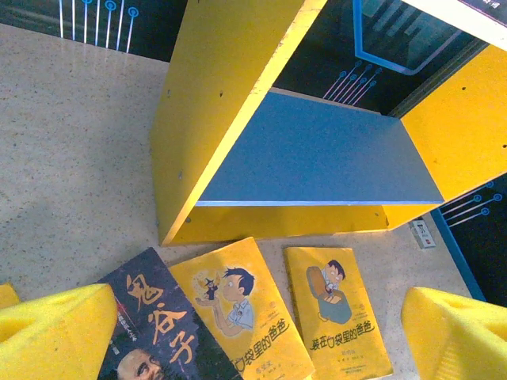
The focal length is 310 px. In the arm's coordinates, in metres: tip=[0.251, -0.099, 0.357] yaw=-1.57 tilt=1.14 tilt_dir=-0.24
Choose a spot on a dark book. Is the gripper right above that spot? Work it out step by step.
Dark book: at (161, 340)
Where the gripper would land: (120, 371)
Error right in the image: about 0.037 m
Error up in the image: about 0.033 m
Image right, in the arm's axes = (cos(yaw), sin(yaw)) = (cos(-1.57), sin(-1.57)) = (0.001, -1.000)
Image up, in the arm's axes = (-sin(yaw), cos(yaw)) = (1.000, 0.001)
Move = error right * image right + error up * image up = 0.037 * (0.001, -1.000) + 0.033 * (1.000, 0.001) = (0.033, -0.037) m
New position = tip + move = (0.251, -0.099) + (0.033, -0.037) = (0.284, -0.136) m
Distance to move = sqrt(0.033^2 + (-0.037)^2) = 0.050 m
Lined up (within 0.02 m)? 0.050 >= 0.02, so no
